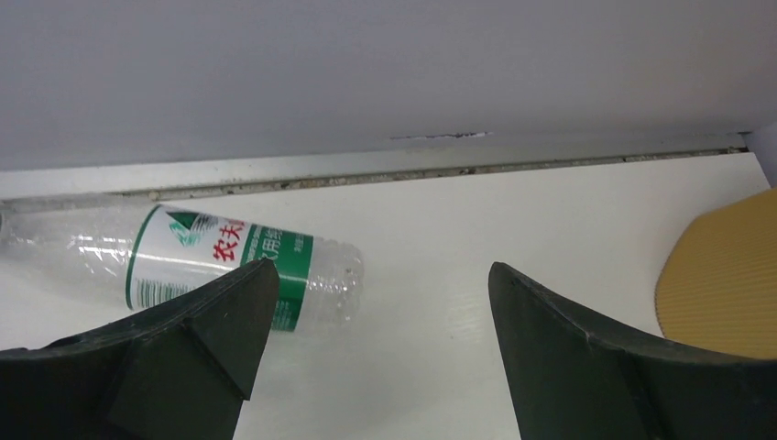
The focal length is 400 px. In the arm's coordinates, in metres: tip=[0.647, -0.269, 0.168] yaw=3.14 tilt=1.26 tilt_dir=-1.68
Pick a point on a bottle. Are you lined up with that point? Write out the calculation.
Bottle: pixel (141, 252)
Where the gripper would land if it went straight down: (329, 311)
Offset right in the image ~ -0.105 m
Offset up in the image ~ 0.021 m
Image right, in the arm's axes = (cos(yaw), sin(yaw)) = (cos(3.14), sin(3.14)) = (-1.000, 0.002)
Image up, in the arm's axes = (-sin(yaw), cos(yaw)) = (-0.002, -1.000)
Move = offset right * image right + offset up * image up = -0.105 * (-1.000, 0.002) + 0.021 * (-0.002, -1.000) = (0.105, -0.021) m
Goal = tip + move = (0.647, -0.269) + (0.105, -0.021) = (0.752, -0.290) m
Distance to move = sqrt(0.105**2 + (-0.021)**2) = 0.107 m
Lined up (within 0.02 m)? 0.107 >= 0.02, so no
